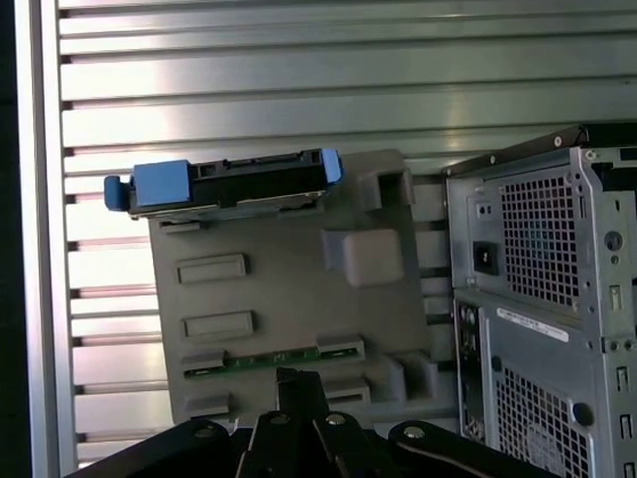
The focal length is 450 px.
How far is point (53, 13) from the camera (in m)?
0.381
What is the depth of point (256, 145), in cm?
38.2
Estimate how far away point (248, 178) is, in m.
0.226
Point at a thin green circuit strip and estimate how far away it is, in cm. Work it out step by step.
Location: (298, 357)
Edges: (186, 371), (355, 349)
Apparent size = sqrt((355 - 186)^2 + (371 - 349)^2) = 170 px
Actual size ≈ 13.4 cm
Distance = focal length * actual size / apparent size = 450 * 13.4 / 170 = 35.5 cm
